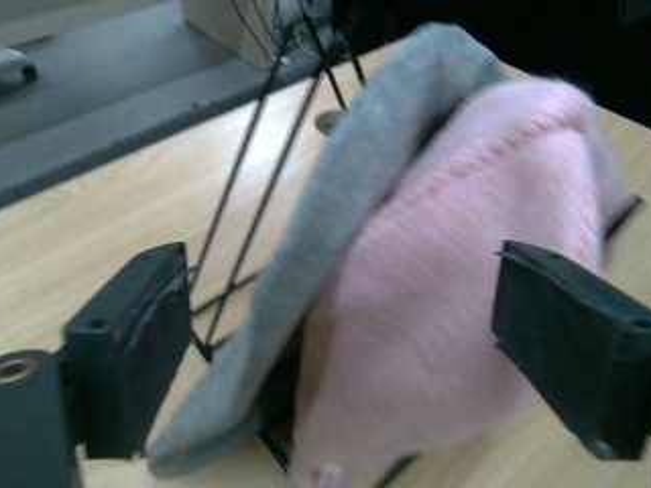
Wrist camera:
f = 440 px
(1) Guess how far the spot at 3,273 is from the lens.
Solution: around 303 mm
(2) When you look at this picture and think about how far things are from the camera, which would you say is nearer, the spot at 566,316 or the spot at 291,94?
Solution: the spot at 566,316
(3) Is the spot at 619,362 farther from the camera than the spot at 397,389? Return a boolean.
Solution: false
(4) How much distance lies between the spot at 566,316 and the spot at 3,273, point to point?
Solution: around 356 mm
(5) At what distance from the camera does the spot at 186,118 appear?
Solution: around 1412 mm
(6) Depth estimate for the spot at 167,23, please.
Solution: around 1834 mm
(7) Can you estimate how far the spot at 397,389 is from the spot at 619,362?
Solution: around 88 mm
